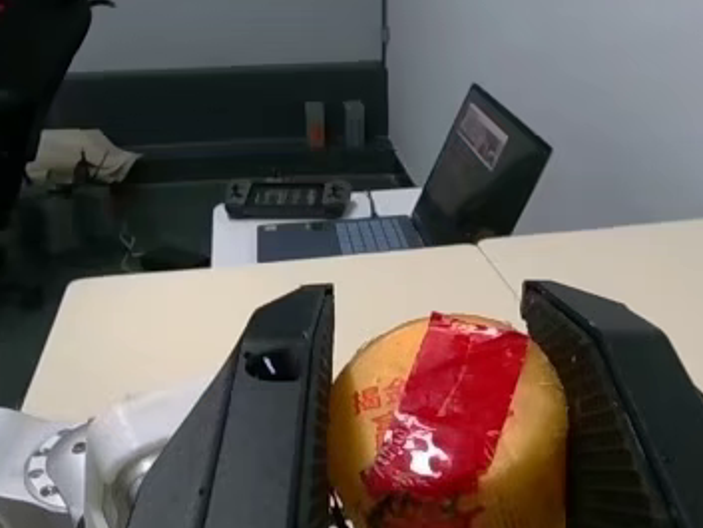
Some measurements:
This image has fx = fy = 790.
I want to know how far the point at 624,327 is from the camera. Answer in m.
0.081

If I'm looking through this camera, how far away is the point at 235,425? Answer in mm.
70

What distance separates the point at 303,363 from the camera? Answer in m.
0.076

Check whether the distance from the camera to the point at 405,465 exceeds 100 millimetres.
No

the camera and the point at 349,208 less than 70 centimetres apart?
No

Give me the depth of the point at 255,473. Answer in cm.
6.6

